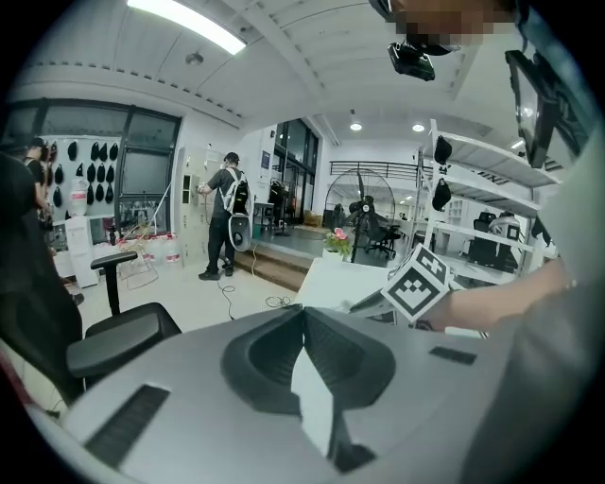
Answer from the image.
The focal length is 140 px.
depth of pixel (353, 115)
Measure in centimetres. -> around 459.7 cm
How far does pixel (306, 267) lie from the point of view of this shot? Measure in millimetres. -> around 1947 mm
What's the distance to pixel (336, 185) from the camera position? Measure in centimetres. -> around 134.2 cm
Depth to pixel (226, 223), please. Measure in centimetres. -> around 167.6 cm
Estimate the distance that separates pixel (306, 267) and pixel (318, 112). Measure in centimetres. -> around 250.0 cm
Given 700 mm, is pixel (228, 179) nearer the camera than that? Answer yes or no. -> no
